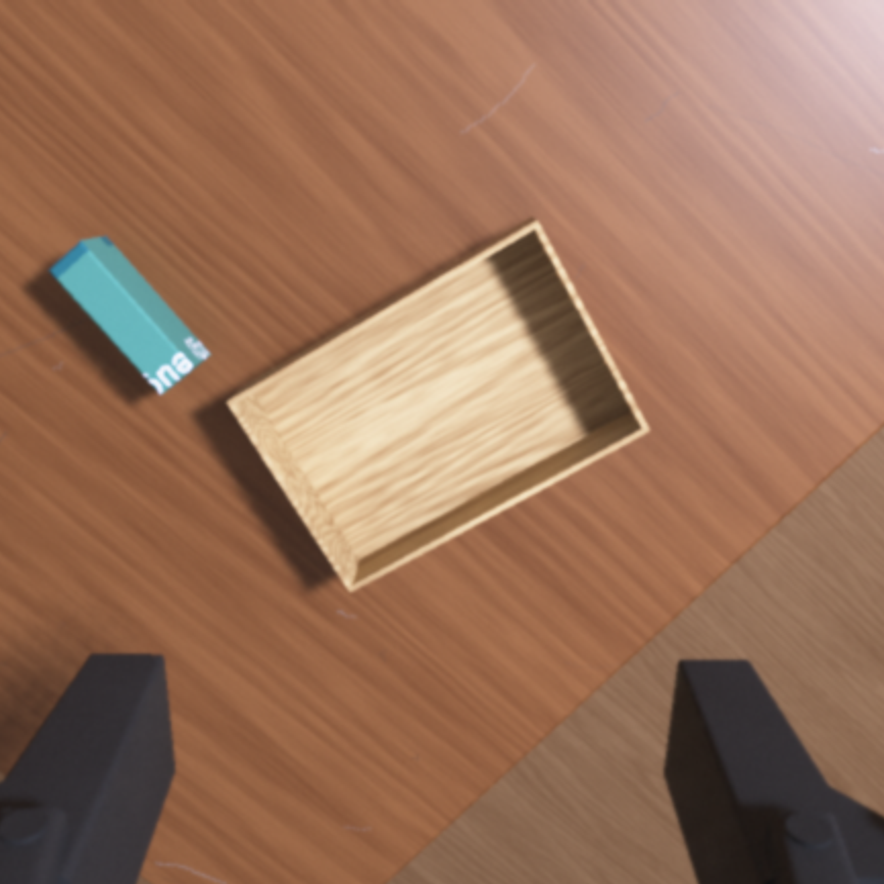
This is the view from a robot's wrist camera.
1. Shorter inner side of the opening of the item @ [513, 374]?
~71 mm
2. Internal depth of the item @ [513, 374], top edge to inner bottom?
~25 mm
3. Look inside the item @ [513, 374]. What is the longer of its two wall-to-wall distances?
~108 mm
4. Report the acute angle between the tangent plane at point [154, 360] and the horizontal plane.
~0 degrees
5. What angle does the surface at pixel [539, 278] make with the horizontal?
~0 degrees
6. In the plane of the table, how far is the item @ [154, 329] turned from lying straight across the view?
~51 degrees
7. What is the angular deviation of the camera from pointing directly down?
~14 degrees
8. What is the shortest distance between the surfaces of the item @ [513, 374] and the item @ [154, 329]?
~15 mm
